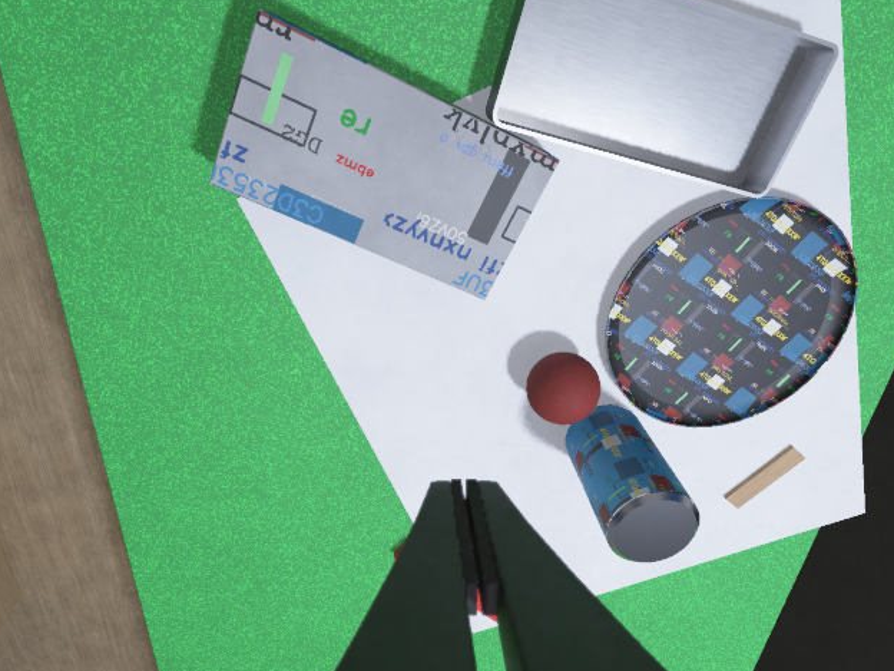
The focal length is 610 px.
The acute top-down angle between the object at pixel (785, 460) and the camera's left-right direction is 49 degrees.
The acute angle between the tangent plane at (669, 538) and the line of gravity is 90 degrees.
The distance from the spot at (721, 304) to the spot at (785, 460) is 18.0 cm.
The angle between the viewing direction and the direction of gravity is 25 degrees.
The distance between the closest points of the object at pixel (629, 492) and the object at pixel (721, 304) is 0.7 cm.
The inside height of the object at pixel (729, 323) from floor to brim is 1.0 cm.
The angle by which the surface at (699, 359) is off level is 0 degrees.
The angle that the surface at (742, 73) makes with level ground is 0 degrees.
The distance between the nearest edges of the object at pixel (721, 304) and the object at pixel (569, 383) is 1.5 cm.
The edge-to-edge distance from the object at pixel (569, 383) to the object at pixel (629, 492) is 1.9 cm.
